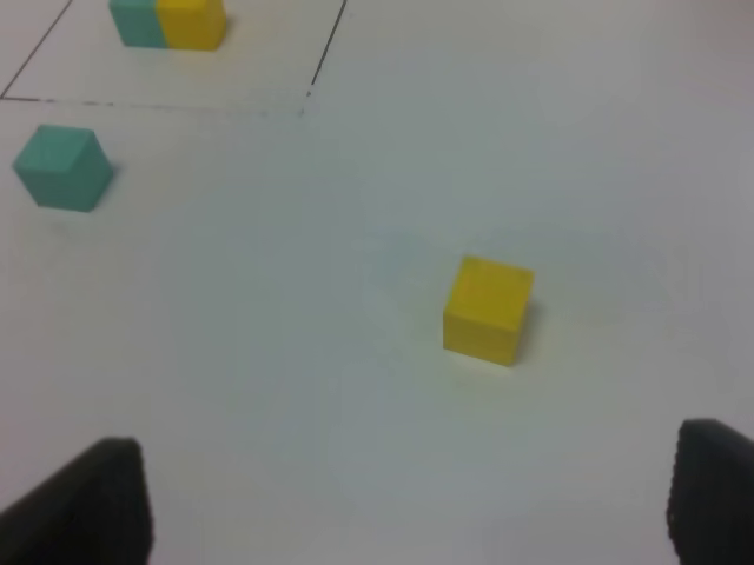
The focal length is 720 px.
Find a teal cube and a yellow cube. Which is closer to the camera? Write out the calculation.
Teal cube: pixel (63, 166), depth: about 45.5 cm
Yellow cube: pixel (488, 308), depth: about 37.2 cm
Depths: 37.2 < 45.5
Answer: yellow cube
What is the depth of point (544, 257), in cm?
43.4
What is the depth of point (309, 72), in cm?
56.0
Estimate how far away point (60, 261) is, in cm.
45.0
